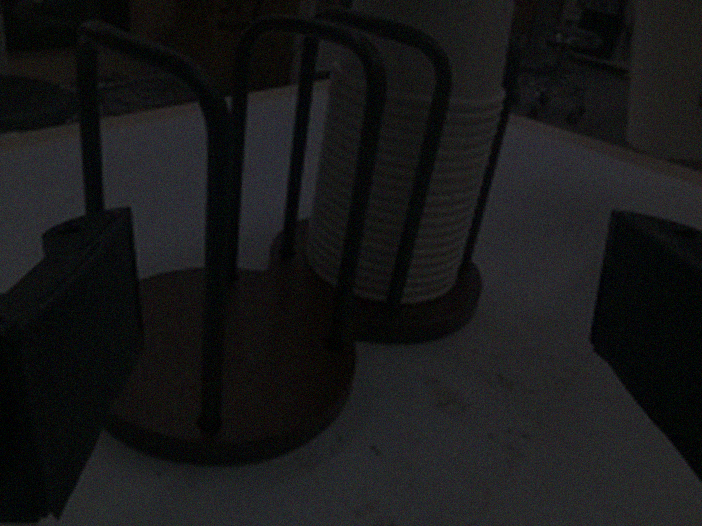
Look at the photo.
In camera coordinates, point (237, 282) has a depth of 11.0 inches.
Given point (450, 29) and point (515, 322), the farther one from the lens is point (515, 322).
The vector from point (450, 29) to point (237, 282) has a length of 5.5 inches.
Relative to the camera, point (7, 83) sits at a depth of 47.0 inches.
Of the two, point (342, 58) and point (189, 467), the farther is point (342, 58).
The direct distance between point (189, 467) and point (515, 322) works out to 6.9 inches.
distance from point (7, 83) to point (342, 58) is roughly 47.3 inches
